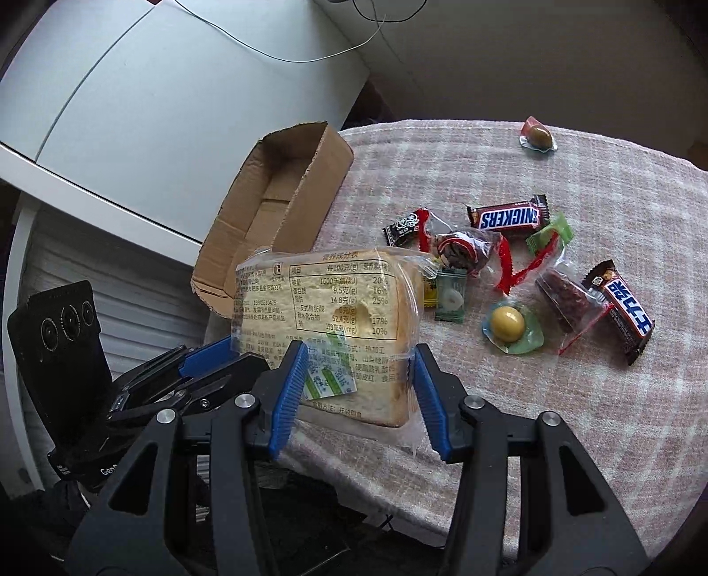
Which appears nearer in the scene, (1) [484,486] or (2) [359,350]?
(1) [484,486]

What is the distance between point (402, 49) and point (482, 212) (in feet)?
1.874

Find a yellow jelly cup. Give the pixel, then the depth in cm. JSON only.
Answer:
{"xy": [509, 328], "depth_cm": 17.4}

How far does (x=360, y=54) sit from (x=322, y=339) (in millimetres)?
764

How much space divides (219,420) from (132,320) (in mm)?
543

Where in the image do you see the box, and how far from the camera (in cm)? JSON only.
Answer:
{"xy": [275, 208], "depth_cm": 38.9}

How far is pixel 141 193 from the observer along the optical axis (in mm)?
296

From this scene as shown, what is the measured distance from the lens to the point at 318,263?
128 mm

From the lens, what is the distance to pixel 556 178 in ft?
0.628

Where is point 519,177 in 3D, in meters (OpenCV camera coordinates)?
(0.156, -0.098, 0.213)

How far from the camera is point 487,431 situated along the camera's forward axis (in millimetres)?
62

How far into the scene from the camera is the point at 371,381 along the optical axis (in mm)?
107

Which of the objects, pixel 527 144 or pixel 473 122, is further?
pixel 473 122

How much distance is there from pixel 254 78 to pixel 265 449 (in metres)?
0.555

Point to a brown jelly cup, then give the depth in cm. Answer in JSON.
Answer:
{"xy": [538, 135], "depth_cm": 19.6}

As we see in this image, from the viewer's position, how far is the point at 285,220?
10.59 inches

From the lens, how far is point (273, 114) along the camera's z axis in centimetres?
44.2

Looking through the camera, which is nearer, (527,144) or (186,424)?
(186,424)

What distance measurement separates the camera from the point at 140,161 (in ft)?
0.917

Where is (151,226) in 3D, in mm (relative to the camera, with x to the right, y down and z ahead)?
(-304, -80, 317)
